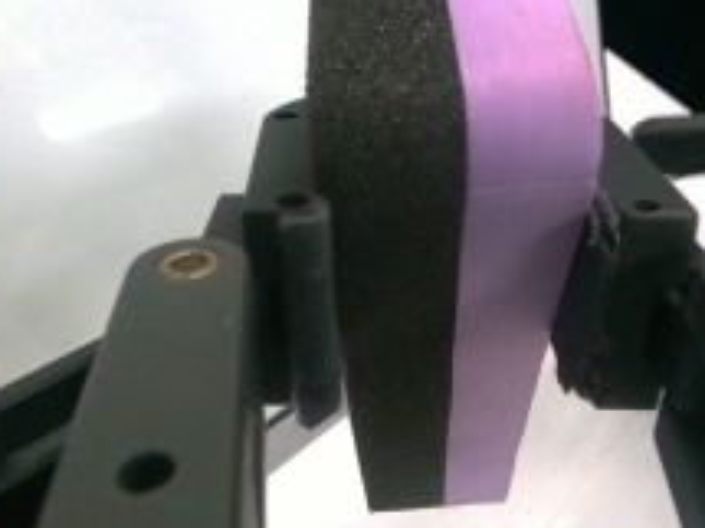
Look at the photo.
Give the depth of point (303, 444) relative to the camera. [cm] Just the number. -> 25.8
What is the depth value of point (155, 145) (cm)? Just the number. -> 19.1
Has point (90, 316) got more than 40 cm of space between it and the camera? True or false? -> false
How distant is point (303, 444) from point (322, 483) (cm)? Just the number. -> 1.6
